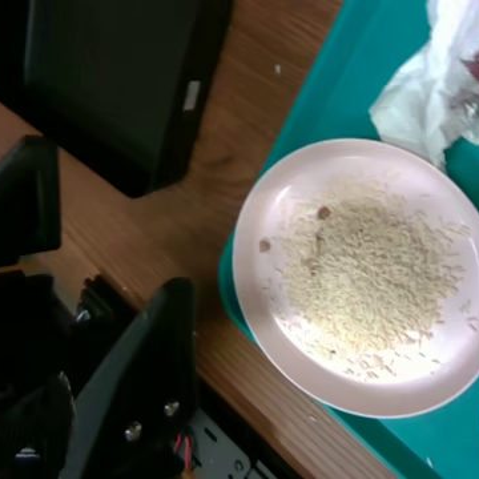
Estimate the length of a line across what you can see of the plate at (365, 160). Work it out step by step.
Actual size ≈ 18.3 cm
Edge pixels: (368, 141), (368, 415)
Size in pixels = 415 - 141 = 274 px
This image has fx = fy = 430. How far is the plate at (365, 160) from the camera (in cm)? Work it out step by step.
Depth = focal length · actual size / size in pixels = 430 · 18.3 / 274 = 28.7 cm
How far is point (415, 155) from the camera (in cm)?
24.2
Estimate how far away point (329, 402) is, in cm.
30.7
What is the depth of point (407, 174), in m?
0.261
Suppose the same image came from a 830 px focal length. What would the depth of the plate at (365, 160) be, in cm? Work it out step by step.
Depth = focal length · actual size / size in pixels = 830 · 18.3 / 274 = 55.4 cm
